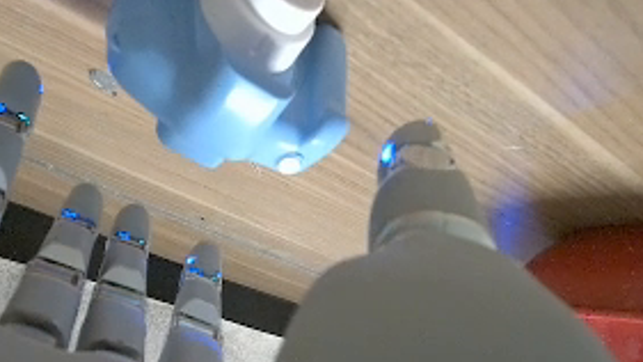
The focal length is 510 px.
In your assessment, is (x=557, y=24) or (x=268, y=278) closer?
(x=557, y=24)

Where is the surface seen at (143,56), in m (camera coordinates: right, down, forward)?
(-0.052, -0.033, 0.141)

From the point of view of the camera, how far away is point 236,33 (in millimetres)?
146

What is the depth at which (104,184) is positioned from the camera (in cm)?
43.4

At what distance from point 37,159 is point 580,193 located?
1.280ft

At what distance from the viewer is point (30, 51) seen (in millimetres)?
243

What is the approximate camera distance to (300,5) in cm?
15.1

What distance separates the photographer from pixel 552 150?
0.251 m

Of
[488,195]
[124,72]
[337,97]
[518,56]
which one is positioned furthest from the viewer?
[488,195]

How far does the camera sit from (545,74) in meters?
0.205

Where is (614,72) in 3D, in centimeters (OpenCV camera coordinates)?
(9.3, -3.2, 19.9)

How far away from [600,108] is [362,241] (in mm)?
236

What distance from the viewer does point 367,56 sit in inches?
8.21

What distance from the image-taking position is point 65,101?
29.2cm

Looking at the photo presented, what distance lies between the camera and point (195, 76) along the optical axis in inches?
5.63

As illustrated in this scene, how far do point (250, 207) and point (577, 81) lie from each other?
0.258 m

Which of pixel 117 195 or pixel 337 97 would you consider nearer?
pixel 337 97

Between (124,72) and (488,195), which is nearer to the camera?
(124,72)

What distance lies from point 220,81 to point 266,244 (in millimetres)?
378

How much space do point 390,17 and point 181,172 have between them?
22.4cm

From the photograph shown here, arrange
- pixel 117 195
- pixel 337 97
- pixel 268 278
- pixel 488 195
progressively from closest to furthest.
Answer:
pixel 337 97 → pixel 488 195 → pixel 117 195 → pixel 268 278

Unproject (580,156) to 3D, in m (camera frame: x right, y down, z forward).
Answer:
(0.107, -0.008, 0.253)

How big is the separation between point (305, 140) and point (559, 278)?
0.186 m
